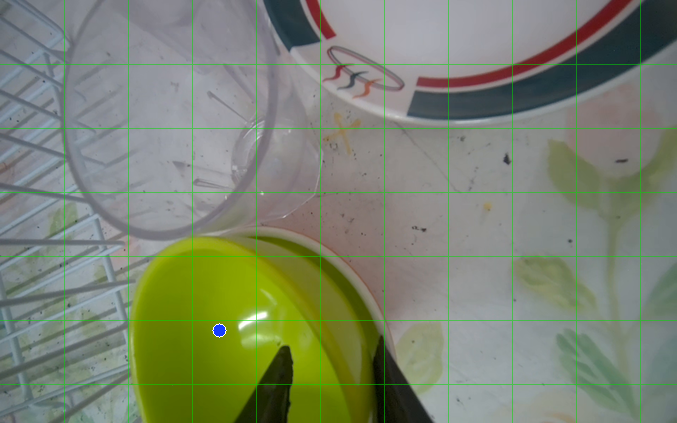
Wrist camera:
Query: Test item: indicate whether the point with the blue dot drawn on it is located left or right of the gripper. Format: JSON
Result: {"estimate": "left"}
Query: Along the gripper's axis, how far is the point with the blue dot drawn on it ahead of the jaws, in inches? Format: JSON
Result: {"estimate_in": 1.1}
